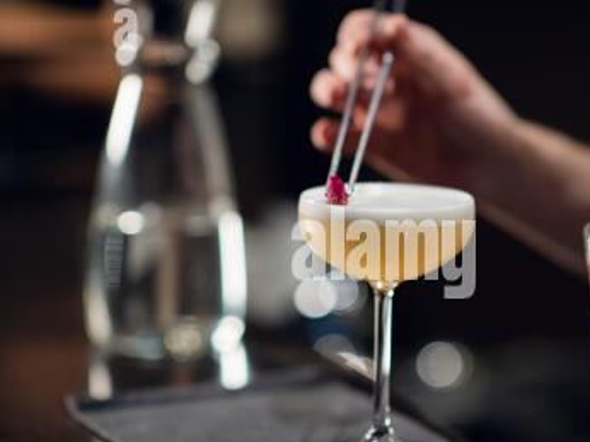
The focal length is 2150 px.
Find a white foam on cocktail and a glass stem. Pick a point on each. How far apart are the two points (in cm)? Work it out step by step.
White foam on cocktail: at (391, 203), depth ≈ 114.6 cm
Glass stem: at (382, 359), depth ≈ 116.5 cm
Difference in the image plane ≈ 8.4 cm
Depth difference = 116.5 - 114.6 = 1.9 cm
Distance = sqrt(difference in the image plane^2 + depth difference^2) = sqrt(8.4^2 + 1.9^2) = 8.6 cm
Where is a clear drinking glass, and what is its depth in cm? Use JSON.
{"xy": [384, 272], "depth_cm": 115.8}
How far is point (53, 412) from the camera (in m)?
1.28
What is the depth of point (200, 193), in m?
1.47
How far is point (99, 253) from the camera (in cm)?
146.6
